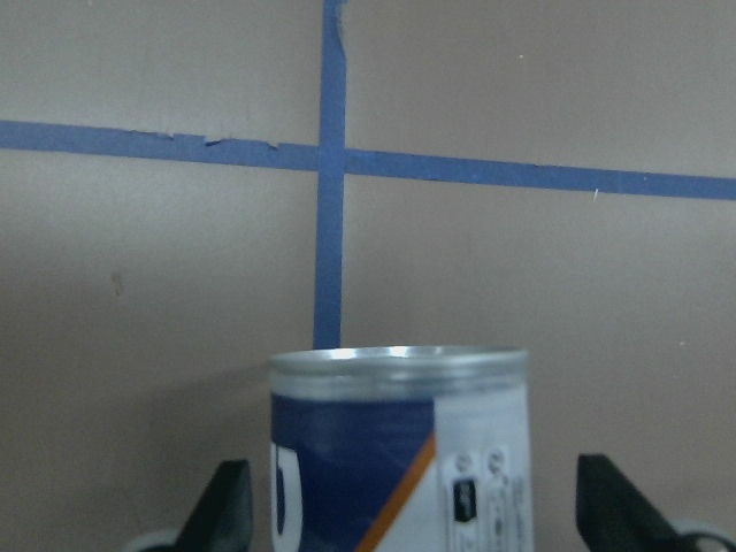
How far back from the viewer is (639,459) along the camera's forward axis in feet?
0.700

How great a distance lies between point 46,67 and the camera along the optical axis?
18.5 centimetres

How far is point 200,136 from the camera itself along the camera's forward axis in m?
0.193

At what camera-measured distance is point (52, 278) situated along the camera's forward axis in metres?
0.180

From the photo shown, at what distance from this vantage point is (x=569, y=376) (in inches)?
8.30

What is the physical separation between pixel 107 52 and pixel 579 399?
0.219 metres

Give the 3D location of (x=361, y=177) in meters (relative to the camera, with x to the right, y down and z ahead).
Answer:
(-0.003, -0.038, 0.202)

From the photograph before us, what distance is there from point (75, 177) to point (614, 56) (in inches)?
8.63

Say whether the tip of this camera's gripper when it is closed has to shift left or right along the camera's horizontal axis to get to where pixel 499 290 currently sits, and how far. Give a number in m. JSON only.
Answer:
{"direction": "right", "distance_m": 0.039}

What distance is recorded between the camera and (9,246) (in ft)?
0.584

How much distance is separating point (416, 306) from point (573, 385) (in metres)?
0.071

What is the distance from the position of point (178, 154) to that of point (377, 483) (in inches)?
5.15

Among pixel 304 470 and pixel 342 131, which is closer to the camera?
pixel 304 470

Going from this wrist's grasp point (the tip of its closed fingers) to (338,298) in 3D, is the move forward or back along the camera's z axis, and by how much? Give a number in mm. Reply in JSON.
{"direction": "forward", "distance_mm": 36}

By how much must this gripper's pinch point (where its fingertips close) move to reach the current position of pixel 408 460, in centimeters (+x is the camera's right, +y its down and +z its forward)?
(0.0, -0.2, 0.2)

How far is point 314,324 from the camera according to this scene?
19.4 cm

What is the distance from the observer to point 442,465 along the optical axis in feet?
0.540

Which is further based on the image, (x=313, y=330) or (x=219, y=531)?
(x=313, y=330)

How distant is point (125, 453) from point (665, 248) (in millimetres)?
222

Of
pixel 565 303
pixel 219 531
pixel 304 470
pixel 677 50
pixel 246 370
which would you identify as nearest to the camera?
pixel 219 531

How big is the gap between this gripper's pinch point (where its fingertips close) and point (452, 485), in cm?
1.6

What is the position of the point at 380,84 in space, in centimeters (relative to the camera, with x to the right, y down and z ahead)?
(0.4, -7.5, 20.7)

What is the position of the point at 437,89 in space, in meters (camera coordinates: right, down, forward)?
(0.027, -0.075, 0.211)

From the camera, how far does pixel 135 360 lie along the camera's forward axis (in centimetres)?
18.2

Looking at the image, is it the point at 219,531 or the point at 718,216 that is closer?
the point at 219,531

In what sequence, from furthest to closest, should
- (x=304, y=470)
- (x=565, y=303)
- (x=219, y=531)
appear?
(x=565, y=303)
(x=304, y=470)
(x=219, y=531)

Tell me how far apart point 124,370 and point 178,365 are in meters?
0.018
